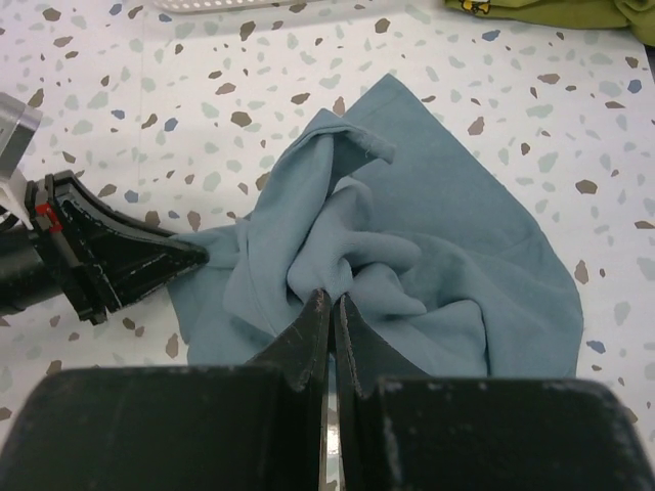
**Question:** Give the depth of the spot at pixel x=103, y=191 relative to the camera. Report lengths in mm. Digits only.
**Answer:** 386

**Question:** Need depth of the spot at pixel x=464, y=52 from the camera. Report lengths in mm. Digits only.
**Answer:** 399

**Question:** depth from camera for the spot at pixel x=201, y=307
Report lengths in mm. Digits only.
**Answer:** 349

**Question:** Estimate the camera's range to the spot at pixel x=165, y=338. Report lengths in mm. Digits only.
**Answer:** 354

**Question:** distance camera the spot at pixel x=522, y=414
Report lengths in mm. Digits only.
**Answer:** 32

